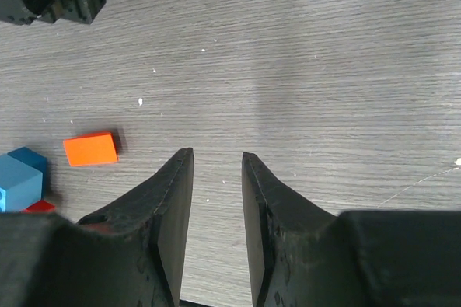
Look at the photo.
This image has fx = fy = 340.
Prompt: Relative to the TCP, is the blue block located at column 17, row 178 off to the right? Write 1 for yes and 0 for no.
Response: 0

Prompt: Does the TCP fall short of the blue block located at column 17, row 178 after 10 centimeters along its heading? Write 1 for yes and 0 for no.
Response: 0

